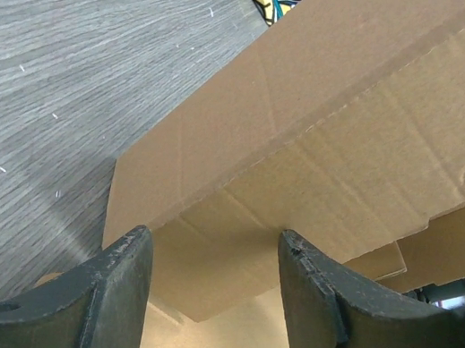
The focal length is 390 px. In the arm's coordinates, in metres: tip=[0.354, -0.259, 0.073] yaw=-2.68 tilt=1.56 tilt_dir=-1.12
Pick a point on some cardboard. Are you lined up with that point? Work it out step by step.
Cardboard: at (411, 96)
Going straight down, the gripper lands at: (213, 234)
Gap right in the picture ~ -0.004 m
Gap up in the picture ~ 0.009 m
Picture right, in the arm's axes = (cos(yaw), sin(yaw)) = (cos(-2.68), sin(-2.68)) = (-0.895, -0.445)
Picture up, in the arm's axes = (-sin(yaw), cos(yaw)) = (0.445, -0.895)
Move = gap right * picture right + gap up * picture up = -0.004 * (-0.895, -0.445) + 0.009 * (0.445, -0.895) = (0.008, -0.006) m
New position = tip + move = (0.354, -0.259) + (0.008, -0.006) = (0.362, -0.265) m
Length of the move = sqrt(0.008**2 + (-0.006)**2) = 0.010 m
Lined up (within 0.02 m)? 0.010 < 0.02, so yes
